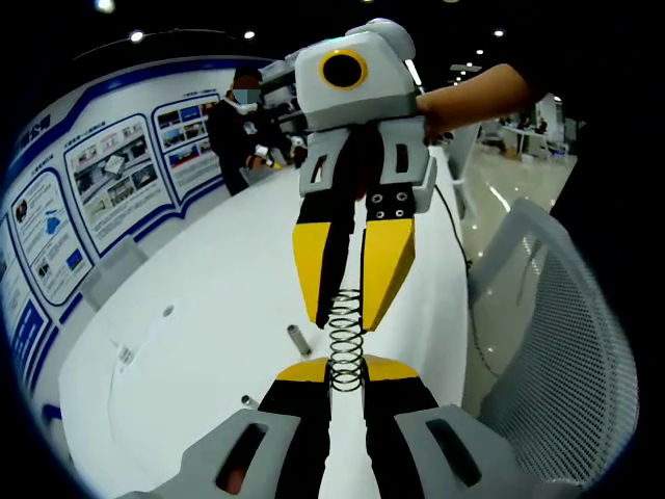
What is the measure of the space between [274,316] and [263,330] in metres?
0.031

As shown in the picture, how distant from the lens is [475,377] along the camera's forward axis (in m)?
0.223

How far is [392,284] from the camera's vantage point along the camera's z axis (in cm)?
8.5

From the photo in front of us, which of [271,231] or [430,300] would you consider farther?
[271,231]

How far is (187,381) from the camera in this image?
249 millimetres

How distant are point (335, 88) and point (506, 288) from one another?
30.2 centimetres

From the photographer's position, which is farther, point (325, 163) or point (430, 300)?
point (430, 300)

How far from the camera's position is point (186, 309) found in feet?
1.311

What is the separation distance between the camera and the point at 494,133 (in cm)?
344.9

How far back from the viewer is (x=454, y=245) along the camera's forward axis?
396 mm

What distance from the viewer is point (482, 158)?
3257 mm

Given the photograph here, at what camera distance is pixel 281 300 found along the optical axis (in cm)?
37.3

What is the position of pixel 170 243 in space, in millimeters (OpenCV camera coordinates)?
(-791, -52, 812)

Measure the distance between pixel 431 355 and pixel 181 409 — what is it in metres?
0.372

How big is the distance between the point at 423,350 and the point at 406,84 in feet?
0.897

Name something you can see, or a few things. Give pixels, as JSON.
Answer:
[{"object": "spring", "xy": [345, 344]}, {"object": "mesh chair", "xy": [561, 344]}]

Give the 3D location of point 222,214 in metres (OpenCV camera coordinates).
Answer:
(-0.558, -0.192, 0.938)

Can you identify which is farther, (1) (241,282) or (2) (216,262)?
(2) (216,262)
